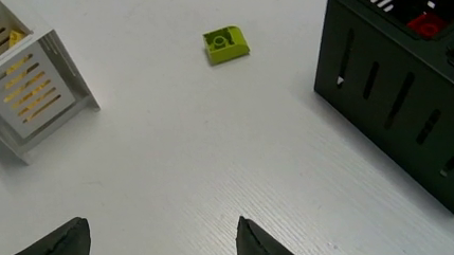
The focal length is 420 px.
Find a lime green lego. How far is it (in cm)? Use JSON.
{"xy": [225, 43], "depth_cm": 49.0}
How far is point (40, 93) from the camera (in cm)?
43.8
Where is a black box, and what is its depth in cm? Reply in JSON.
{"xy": [418, 59], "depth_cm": 29.9}
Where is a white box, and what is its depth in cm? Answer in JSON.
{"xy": [23, 88], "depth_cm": 41.9}
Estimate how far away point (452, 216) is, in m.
0.371
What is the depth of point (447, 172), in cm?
34.7
